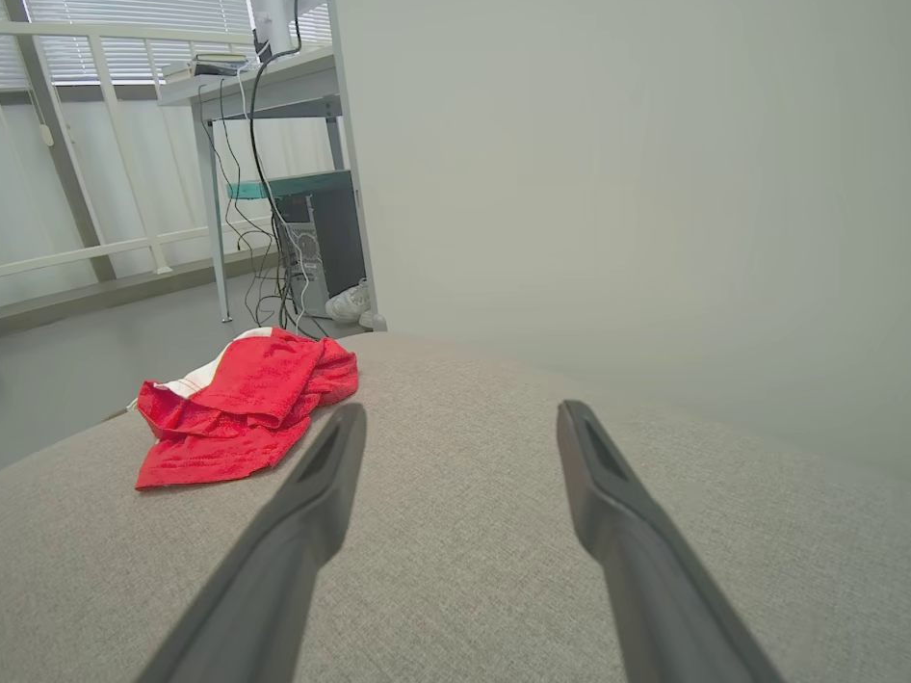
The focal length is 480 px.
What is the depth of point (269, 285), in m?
2.388
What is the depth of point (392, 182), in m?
0.894
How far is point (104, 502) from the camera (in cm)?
32.6
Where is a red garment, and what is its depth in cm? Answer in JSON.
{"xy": [230, 421], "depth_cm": 36.1}
